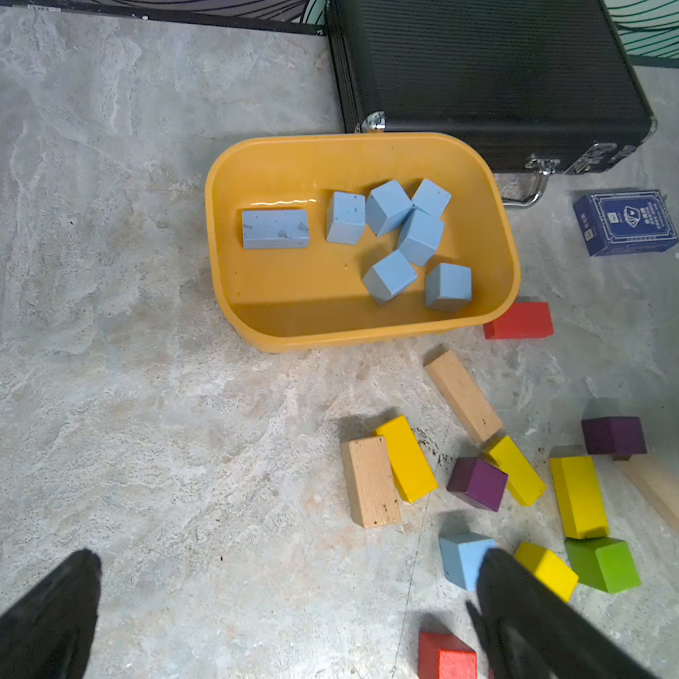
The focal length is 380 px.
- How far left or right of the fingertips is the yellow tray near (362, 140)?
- right: 6.3cm
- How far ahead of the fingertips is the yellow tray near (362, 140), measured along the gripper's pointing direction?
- 29.6cm
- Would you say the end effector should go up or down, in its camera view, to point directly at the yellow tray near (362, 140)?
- up
